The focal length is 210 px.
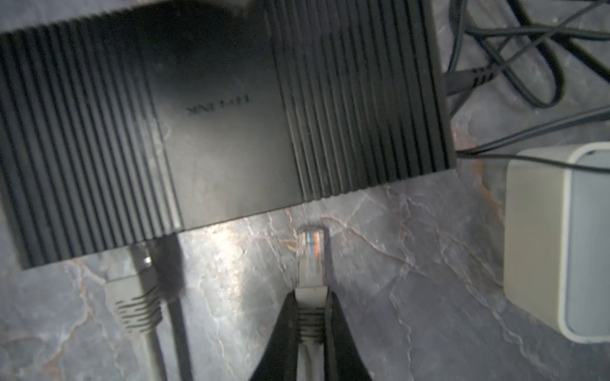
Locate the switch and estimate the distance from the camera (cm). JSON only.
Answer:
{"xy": [214, 132], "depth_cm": 6.7}

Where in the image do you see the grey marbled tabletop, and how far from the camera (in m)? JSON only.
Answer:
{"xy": [412, 264], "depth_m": 0.098}

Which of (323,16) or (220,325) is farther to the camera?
(220,325)

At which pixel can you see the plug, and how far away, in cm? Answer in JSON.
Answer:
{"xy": [310, 251], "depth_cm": 9.3}

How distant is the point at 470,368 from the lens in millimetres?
102

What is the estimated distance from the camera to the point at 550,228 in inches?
3.14

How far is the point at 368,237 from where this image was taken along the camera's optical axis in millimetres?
96

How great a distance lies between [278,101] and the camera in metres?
0.067

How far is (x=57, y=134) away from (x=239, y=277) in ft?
0.251

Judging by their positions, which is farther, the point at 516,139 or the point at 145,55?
the point at 516,139

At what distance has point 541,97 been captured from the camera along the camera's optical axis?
3.77 inches

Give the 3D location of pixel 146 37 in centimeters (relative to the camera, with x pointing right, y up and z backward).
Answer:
(-4.9, 4.2, -6.5)

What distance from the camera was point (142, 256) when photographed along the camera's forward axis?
0.268 ft

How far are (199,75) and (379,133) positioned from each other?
59 millimetres

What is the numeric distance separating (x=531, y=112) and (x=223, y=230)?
0.479ft

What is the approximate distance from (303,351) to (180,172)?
0.293 feet

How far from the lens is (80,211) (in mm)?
67

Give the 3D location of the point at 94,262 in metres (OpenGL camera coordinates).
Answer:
(-0.093, -0.032, -0.093)

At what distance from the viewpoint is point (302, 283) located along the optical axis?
0.093 metres
